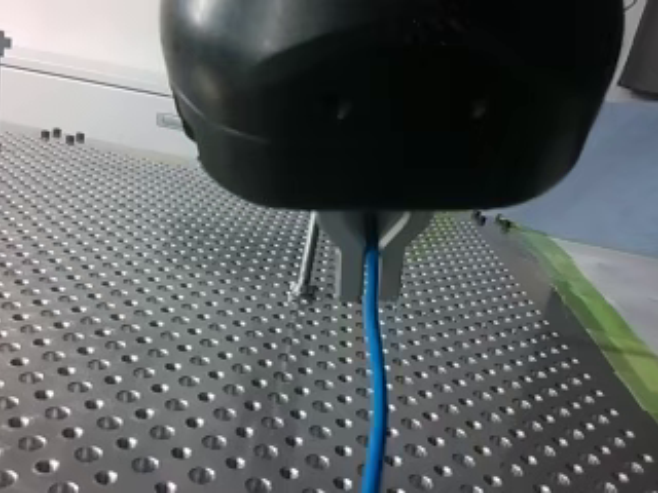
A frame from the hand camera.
For point [107, 66] versus point [165, 321], the deeper object is point [107, 66].
The image puts point [580, 167] at a depth of 1050 mm.
Between point [652, 163] and point [169, 370], the object deeper in the scene is point [652, 163].
From the camera's viewpoint, the farther of point [613, 364] and point [601, 259] is point [601, 259].
The 3D distance between point [165, 321] and point [169, 370] comes to 52 mm.
The distance of point [601, 259] from point [613, 364] is about 313 mm.
